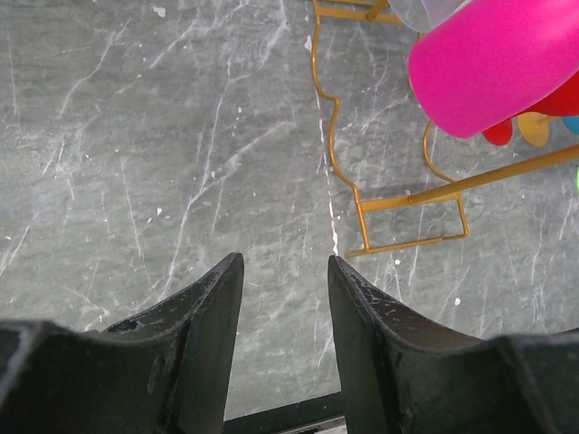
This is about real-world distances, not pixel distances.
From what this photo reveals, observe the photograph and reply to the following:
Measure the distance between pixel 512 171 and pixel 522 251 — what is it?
0.979 feet

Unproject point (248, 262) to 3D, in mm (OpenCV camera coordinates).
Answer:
(-42, 46, 374)

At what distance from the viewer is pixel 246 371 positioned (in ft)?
1.17

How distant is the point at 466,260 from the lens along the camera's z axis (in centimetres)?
48.2

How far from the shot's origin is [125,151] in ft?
1.14

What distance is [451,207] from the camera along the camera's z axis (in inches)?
19.19

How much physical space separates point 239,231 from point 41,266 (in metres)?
0.18

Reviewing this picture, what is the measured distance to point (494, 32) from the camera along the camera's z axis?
0.665 feet

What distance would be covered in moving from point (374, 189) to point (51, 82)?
0.36 m

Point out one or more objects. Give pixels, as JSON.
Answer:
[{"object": "golden-orange wire rack", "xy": [452, 187]}]

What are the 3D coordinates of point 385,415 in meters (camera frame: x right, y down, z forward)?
(0.019, 0.039, 0.070)

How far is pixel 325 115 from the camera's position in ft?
1.43

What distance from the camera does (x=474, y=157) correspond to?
0.52 meters

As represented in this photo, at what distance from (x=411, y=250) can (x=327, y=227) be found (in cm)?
12.1

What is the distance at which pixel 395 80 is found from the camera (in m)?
0.49

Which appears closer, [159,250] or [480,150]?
[159,250]

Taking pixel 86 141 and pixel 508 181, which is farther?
pixel 508 181

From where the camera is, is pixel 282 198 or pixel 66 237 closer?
pixel 66 237
